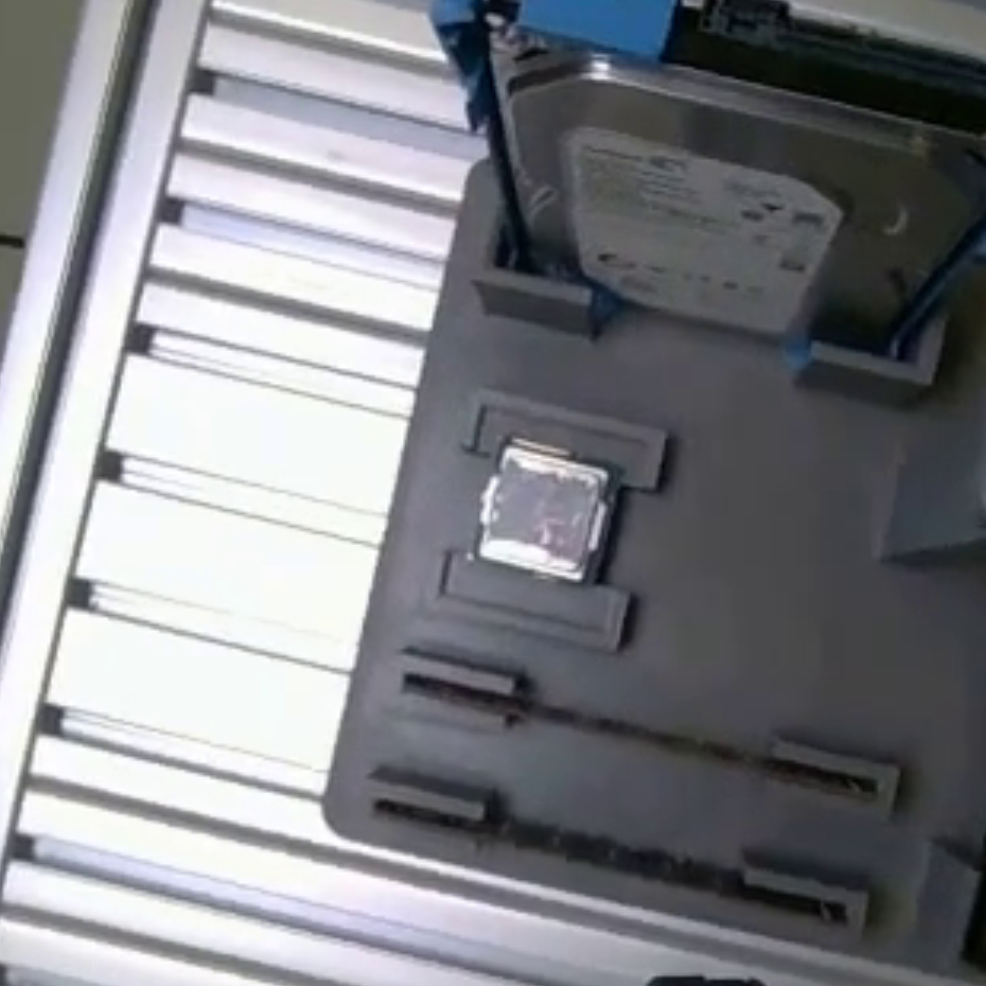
In image pixels, stepping by dx = x of the hard drive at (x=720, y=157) minus x of the processor chip at (x=548, y=497) moves you which way, right or left?
1. left
2. right
2.
Poking the hard drive so it moves away from the image's vertical centre line: left or right side?
1. left
2. right
1.
A time-of-flight sensor at the camera times light round trips. Which gives the shorter round trip: the processor chip at (x=548, y=497) or the hard drive?
1. the hard drive
2. the processor chip
1.
If the camera fired its flash, would the hard drive catch less of that light than the processor chip at (x=548, y=497)?
1. no
2. yes
1.
